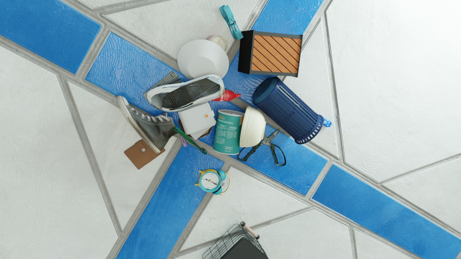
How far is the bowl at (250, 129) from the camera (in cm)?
118.0
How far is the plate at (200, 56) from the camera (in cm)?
109.8
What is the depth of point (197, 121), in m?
1.145
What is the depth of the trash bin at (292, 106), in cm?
121.0
